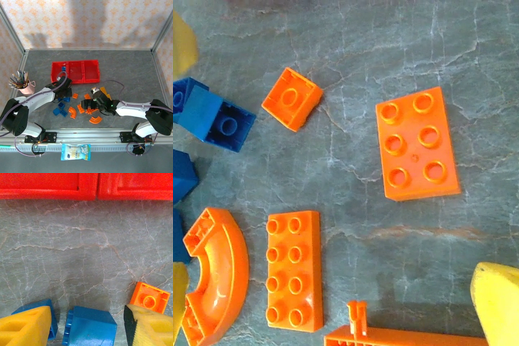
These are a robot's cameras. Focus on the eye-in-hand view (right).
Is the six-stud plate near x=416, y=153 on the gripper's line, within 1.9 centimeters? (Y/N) N
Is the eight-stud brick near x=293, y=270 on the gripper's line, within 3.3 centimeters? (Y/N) N
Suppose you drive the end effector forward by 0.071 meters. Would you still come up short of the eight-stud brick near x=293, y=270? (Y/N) N
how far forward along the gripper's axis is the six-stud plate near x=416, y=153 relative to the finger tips Roughly 4.9 centimeters.
